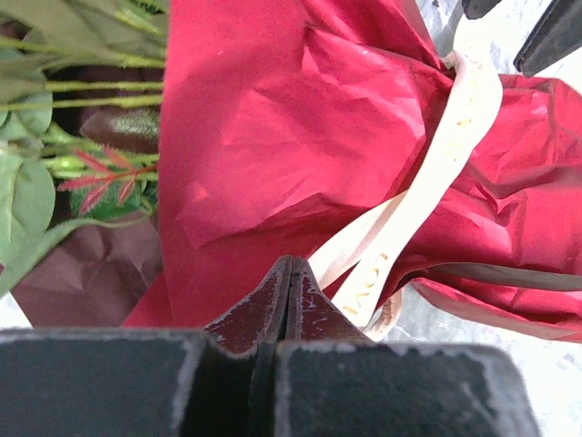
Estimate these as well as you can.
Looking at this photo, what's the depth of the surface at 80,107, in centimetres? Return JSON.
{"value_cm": 17.3}
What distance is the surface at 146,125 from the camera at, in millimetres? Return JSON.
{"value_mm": 180}
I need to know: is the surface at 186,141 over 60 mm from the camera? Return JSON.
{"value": true}
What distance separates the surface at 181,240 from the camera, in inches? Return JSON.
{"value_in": 5.9}
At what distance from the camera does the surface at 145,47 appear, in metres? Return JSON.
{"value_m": 0.155}
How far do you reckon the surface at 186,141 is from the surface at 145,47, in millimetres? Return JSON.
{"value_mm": 45}
